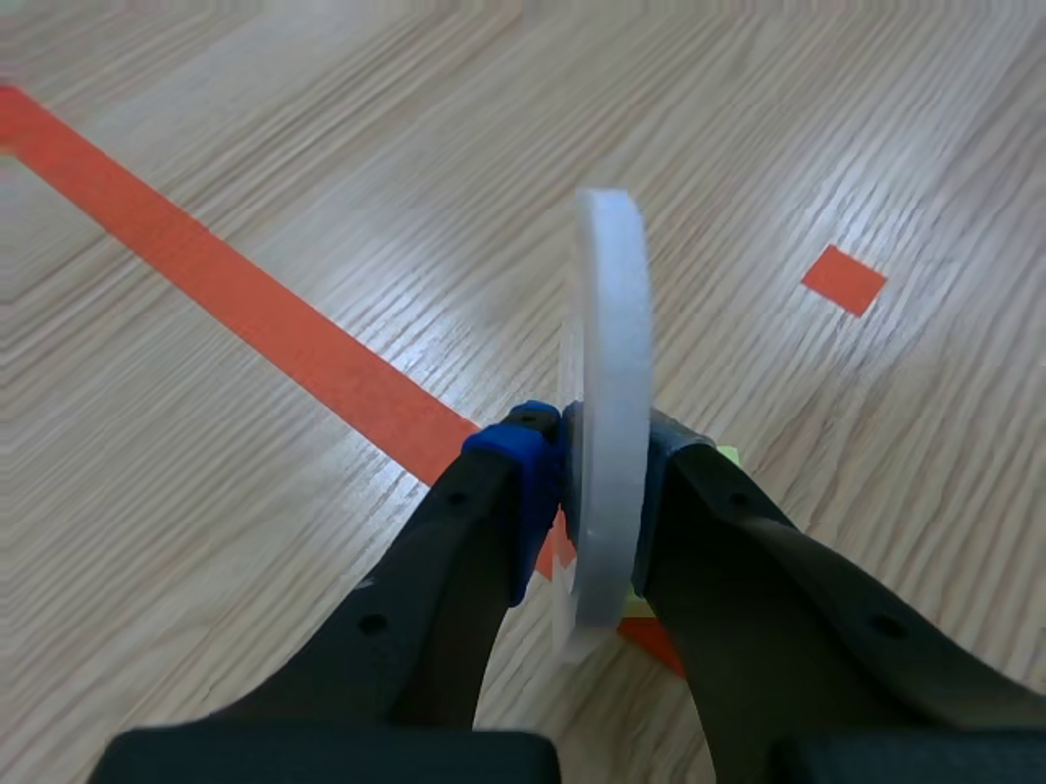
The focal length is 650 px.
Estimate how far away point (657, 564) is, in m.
0.130
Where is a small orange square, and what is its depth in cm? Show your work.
Pixel: (837, 276)
Edges: (816, 263), (873, 298)
Size in pixels = sqrt((873 - 816)**2 + (298 - 263)**2) = 67 px
Actual size ~ 1.9 cm
Depth = focal length * actual size / size in pixels = 650 * 1.9 / 67 = 18.4 cm
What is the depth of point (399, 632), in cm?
8.1
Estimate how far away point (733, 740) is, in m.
0.104
